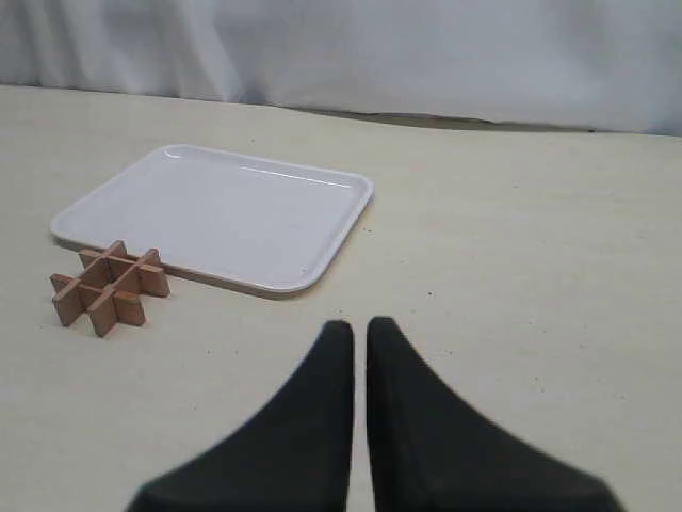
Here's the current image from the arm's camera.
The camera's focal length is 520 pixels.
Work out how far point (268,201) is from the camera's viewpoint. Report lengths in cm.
roughly 52.5 centimeters
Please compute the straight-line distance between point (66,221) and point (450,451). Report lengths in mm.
roughly 504 millimeters
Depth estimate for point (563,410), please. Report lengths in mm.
roughly 325 millimeters
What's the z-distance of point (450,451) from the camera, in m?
roughly 0.064 meters
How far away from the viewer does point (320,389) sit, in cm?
roughly 8.4 centimeters
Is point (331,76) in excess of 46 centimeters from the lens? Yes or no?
yes
